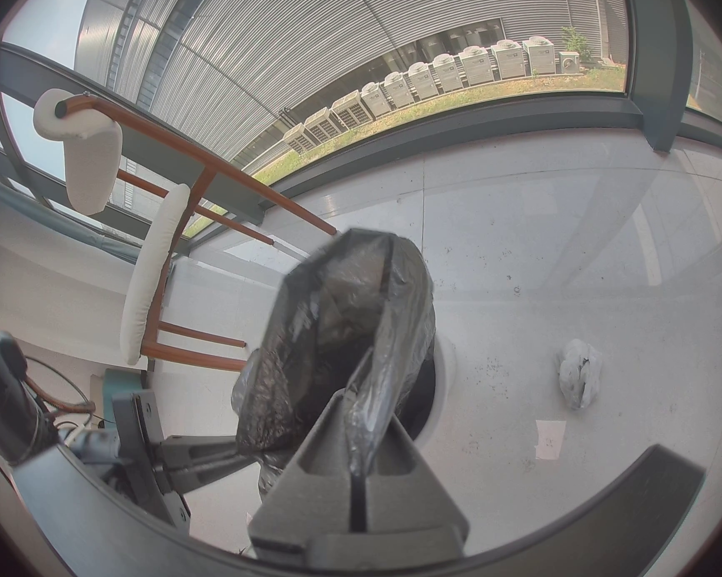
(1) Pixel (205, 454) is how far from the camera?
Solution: It's roughly 10.2 cm from the lens.
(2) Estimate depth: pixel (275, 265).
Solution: Its depth is about 79.0 cm.
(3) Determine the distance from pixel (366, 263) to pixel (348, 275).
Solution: Straight line: 1.0 cm.
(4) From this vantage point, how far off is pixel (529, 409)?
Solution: It's about 28.6 cm away.
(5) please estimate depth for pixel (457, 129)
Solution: It's about 44.6 cm away.
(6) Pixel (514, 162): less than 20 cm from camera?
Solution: Nope
